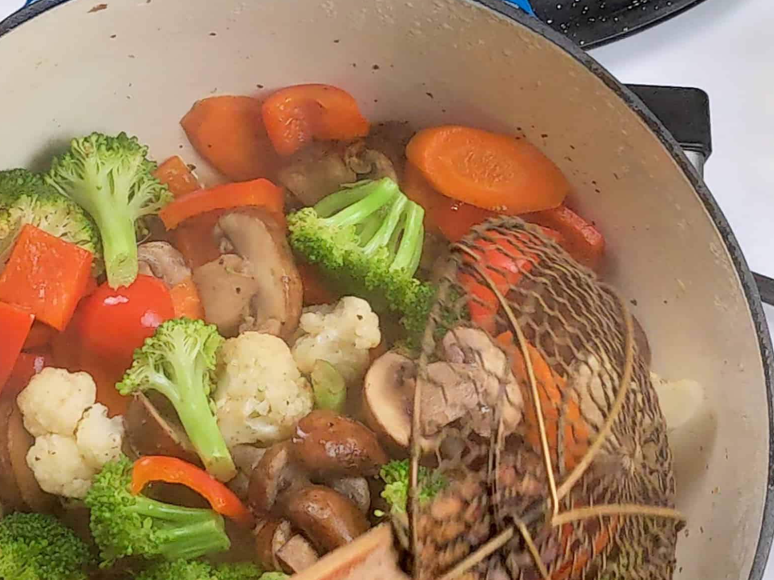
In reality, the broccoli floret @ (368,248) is 5 centimetres wide.
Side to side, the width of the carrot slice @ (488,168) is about 2 centimetres.
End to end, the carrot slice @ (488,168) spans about 5 centimetres.
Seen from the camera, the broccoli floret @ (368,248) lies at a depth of 48 centimetres.
